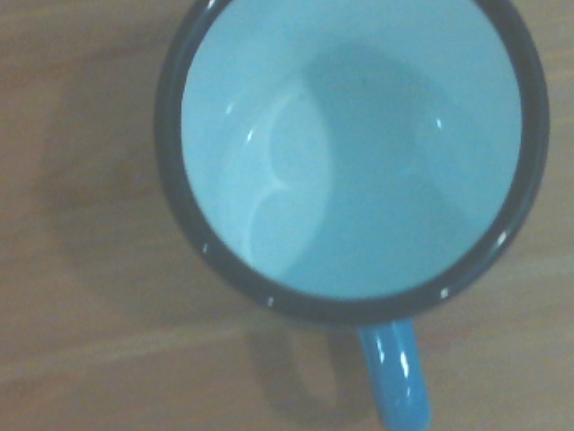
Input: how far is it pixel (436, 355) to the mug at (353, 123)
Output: I'd say 7.4 centimeters.
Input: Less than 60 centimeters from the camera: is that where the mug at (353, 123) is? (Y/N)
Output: Y
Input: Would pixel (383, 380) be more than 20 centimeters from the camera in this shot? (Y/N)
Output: Y
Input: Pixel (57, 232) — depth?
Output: It's about 31.2 centimeters away.
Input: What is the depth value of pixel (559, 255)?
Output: 30.3 centimeters, roughly.
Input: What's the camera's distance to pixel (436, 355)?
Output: Around 29.9 centimeters.
